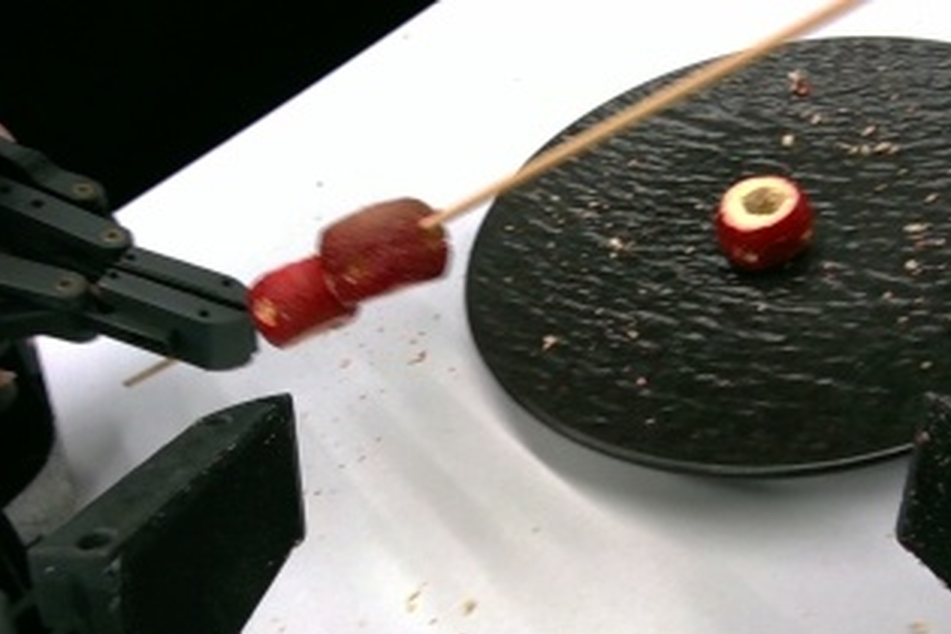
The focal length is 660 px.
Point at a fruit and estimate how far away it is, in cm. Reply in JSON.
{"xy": [765, 206], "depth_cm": 21.8}
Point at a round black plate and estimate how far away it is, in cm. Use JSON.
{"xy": [707, 369], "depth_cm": 19.7}
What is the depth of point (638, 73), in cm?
34.9
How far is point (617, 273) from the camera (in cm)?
24.1
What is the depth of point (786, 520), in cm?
17.4
